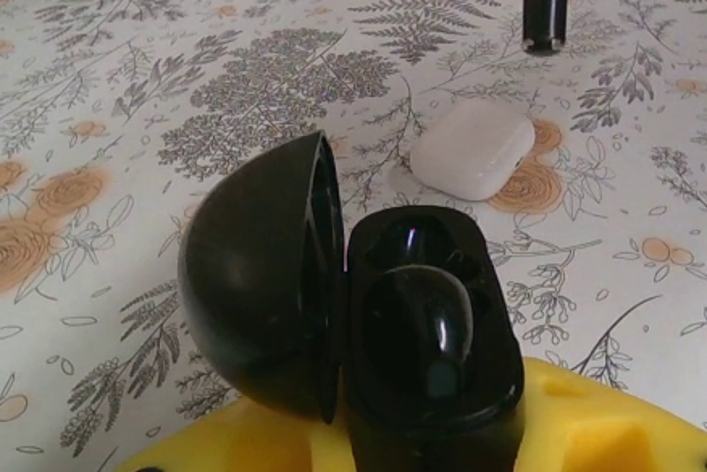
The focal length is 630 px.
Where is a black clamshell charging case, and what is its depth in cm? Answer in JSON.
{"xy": [401, 338], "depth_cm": 6.7}
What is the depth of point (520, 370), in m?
0.070
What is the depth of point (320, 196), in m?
0.087
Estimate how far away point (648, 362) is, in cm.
21.3
